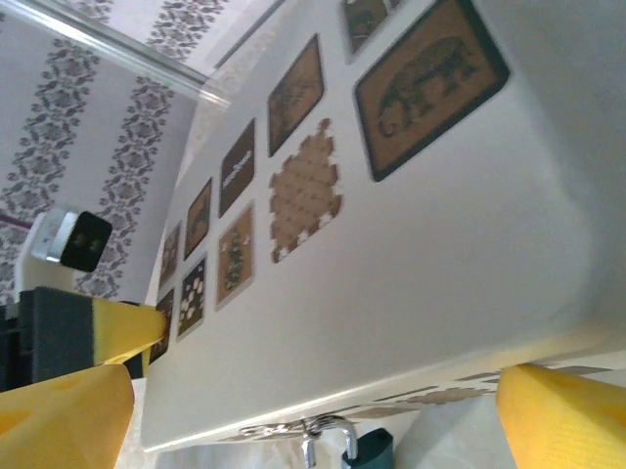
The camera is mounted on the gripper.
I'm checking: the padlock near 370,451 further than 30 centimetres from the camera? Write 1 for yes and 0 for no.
0

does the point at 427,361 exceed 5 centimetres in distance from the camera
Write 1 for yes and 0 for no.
1

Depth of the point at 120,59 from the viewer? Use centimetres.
68.7 centimetres from the camera.

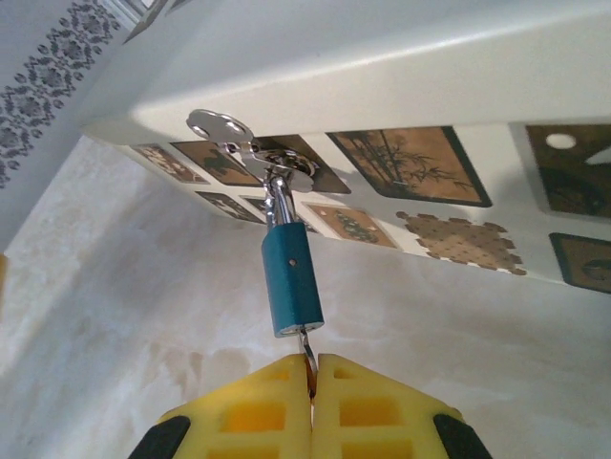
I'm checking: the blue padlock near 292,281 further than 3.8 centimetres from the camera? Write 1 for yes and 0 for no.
1

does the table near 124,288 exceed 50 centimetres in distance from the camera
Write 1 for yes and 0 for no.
0

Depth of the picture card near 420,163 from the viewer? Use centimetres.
7.2 centimetres from the camera.

